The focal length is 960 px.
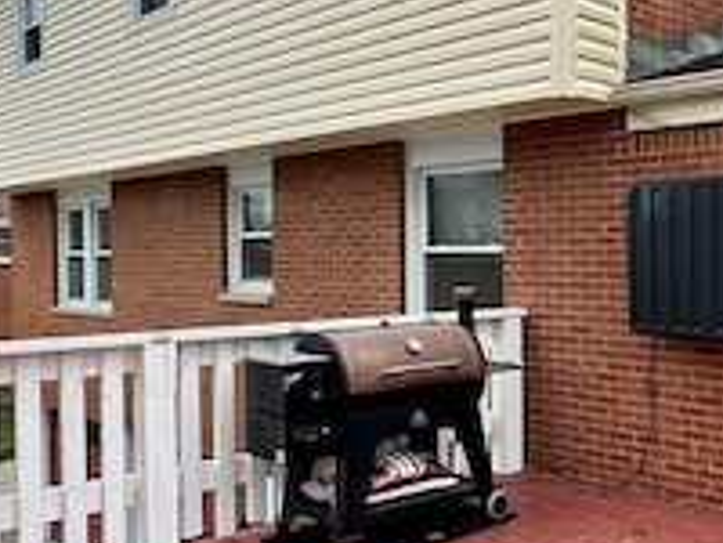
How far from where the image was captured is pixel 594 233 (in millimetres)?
5903

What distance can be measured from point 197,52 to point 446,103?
365 cm

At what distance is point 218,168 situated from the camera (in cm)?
1029

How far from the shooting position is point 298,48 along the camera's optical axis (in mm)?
7612

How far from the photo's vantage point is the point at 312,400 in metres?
4.60

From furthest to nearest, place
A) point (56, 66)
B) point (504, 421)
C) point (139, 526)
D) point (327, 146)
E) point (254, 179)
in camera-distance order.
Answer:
point (56, 66)
point (254, 179)
point (327, 146)
point (504, 421)
point (139, 526)

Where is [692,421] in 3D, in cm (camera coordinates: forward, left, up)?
(526, -192, -86)

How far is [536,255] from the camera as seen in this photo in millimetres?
6350

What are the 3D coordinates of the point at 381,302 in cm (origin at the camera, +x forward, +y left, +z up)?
(786, -22, -24)

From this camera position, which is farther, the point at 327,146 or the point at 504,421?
the point at 327,146

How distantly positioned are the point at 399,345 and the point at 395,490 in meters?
0.74

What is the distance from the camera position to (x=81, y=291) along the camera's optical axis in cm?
1414

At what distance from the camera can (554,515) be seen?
5145 millimetres

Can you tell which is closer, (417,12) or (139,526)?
(139,526)

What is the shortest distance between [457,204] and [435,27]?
5.08 ft

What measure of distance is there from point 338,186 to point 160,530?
428 centimetres

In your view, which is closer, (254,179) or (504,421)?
(504,421)

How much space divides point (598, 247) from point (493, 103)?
3.66 feet

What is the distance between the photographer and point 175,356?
4.79m

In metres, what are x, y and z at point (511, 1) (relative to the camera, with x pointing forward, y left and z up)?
(5.66, -0.93, 1.62)

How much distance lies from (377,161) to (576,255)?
7.88 feet

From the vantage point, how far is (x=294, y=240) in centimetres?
905

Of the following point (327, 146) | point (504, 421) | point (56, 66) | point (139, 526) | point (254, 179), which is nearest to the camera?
point (139, 526)
